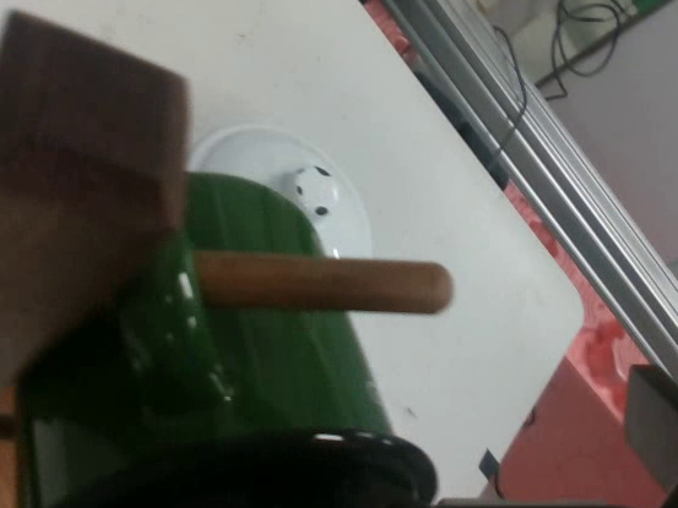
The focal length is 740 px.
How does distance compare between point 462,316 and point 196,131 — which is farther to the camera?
point 462,316

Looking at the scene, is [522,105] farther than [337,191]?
Yes

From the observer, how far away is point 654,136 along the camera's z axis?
0.951 m

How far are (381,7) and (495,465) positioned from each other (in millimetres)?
558

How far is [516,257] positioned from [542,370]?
97 millimetres

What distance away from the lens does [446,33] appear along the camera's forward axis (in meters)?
0.818

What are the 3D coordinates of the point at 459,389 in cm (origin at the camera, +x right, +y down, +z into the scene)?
(8.6, 9.8, 53.5)

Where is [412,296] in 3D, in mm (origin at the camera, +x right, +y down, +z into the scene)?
(13, 7, 128)

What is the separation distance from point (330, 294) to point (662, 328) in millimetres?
832

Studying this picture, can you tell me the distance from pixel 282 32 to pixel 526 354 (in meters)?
0.315

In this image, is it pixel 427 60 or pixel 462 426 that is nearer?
pixel 462 426

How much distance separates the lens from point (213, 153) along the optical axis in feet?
1.123

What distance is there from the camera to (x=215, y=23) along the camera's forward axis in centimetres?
53.1

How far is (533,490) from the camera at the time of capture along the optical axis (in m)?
1.212

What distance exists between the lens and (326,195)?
33.4 cm

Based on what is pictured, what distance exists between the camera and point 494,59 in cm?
82.1

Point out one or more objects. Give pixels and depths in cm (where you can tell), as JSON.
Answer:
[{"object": "round wooden peg", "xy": [325, 284], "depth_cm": 12.7}, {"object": "green mug", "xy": [272, 373]}]

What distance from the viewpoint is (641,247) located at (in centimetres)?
86.5
